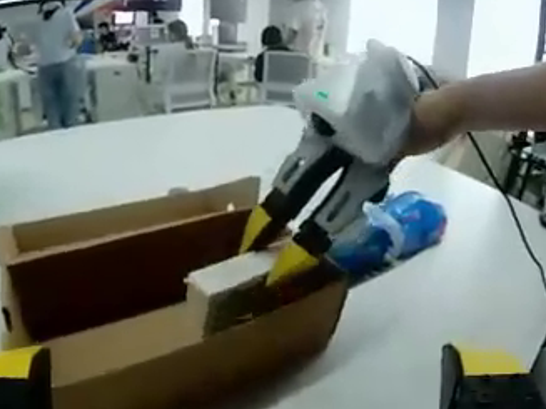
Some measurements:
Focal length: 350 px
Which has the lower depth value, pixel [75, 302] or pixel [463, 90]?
Pixel [463, 90].
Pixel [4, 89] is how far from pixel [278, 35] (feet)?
About 8.6 feet.
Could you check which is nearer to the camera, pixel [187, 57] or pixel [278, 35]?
Pixel [187, 57].
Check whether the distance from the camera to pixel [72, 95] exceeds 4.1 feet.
Yes.
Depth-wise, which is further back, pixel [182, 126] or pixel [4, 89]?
Pixel [4, 89].
